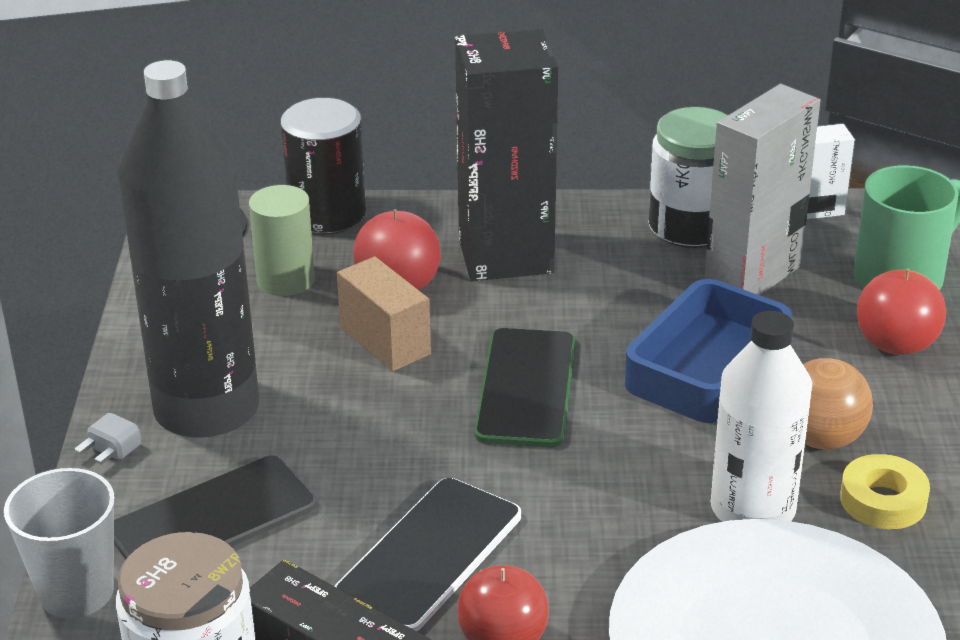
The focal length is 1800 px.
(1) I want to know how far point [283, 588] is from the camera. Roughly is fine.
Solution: 4 ft
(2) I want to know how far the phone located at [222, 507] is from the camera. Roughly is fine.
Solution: 5 ft
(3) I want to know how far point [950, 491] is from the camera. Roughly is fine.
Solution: 5 ft
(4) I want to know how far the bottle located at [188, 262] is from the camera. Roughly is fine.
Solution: 4 ft
